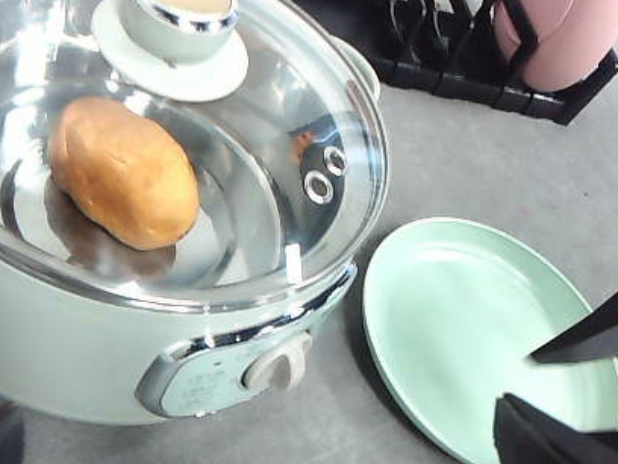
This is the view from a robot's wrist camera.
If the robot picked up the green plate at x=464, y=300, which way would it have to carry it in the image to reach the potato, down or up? up
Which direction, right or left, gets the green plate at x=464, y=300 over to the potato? left
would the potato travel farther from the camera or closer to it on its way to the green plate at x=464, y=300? farther
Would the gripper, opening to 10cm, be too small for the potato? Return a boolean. false
